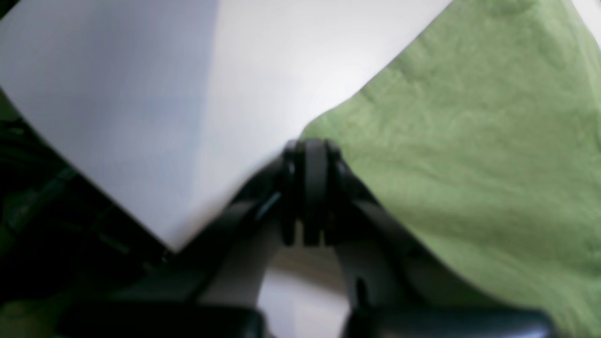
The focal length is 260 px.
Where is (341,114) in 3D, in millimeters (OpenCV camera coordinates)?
(26, -42, 185)

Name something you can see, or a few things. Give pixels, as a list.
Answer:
- shirt [469,141]

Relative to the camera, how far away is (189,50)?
165mm

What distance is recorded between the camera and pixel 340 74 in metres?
0.194

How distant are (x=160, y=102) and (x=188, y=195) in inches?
2.34

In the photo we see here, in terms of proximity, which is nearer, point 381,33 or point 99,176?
point 99,176

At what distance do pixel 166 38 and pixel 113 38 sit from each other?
29 millimetres

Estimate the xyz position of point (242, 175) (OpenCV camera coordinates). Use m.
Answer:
(-0.039, 0.002, 0.161)

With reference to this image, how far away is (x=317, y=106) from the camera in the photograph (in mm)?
184

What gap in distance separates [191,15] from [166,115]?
0.072 metres

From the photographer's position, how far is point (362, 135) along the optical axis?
0.606 ft

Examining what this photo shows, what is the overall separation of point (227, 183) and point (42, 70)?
118 millimetres

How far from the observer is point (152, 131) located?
0.493ft

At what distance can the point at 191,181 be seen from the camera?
152 mm

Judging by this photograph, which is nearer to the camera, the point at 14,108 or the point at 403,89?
the point at 14,108

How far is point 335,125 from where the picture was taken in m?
0.182

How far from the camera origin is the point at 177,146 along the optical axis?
15.3cm
